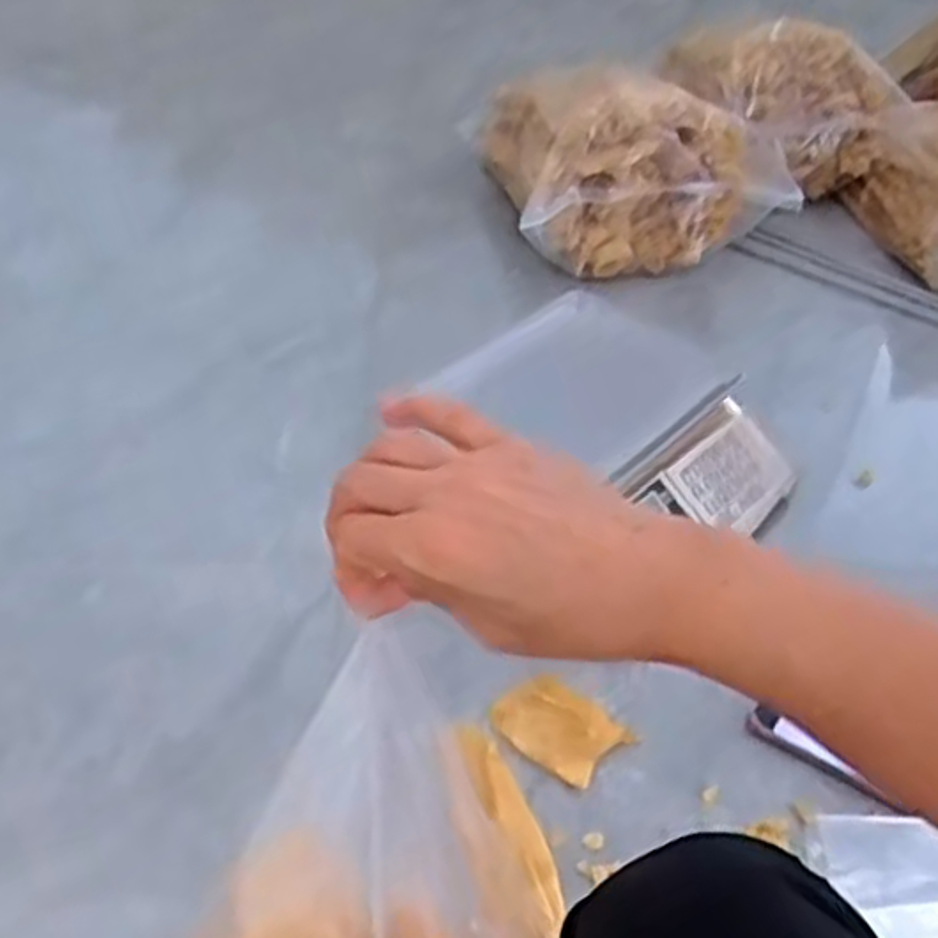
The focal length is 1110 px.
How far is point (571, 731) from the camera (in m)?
0.96
